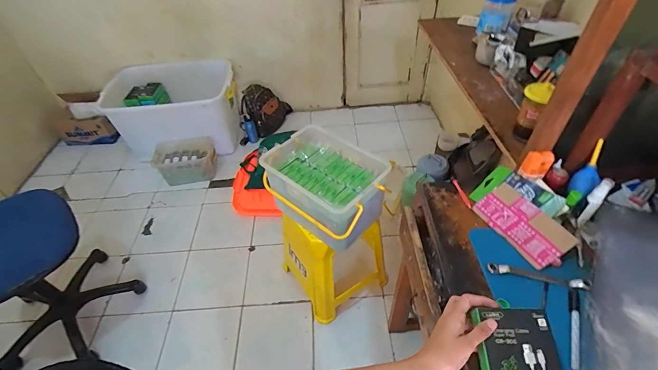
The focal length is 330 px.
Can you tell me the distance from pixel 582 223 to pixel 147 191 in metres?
1.700

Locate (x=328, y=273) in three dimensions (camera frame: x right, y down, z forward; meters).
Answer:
(-0.002, 0.301, 1.115)

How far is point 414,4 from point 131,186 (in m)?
1.820

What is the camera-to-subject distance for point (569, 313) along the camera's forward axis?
1.744 feet

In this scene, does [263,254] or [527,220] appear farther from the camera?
[263,254]

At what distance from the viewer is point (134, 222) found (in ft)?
5.043

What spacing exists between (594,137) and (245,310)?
122.9cm

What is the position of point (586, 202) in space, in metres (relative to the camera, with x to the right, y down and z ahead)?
(0.490, 0.033, 0.629)

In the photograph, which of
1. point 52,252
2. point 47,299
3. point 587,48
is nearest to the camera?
point 587,48

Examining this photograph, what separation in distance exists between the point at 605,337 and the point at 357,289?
857 mm

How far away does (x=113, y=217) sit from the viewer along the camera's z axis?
1.539 metres

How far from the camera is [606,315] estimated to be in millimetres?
522

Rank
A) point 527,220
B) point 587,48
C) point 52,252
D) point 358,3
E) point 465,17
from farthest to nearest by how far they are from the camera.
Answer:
point 358,3, point 465,17, point 52,252, point 527,220, point 587,48

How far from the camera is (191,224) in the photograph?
1547mm

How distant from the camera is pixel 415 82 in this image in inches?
84.46

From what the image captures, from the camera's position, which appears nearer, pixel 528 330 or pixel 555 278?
pixel 528 330

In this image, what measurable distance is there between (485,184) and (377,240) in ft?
1.820

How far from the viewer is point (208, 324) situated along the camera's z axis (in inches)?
50.20

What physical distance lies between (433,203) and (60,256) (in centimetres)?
102.7

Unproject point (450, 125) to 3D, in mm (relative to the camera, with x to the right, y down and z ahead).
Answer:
(803, -391, 2184)

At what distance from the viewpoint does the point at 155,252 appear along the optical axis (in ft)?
4.790

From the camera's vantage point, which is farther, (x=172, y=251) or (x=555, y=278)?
(x=172, y=251)

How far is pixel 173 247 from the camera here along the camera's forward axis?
1473mm
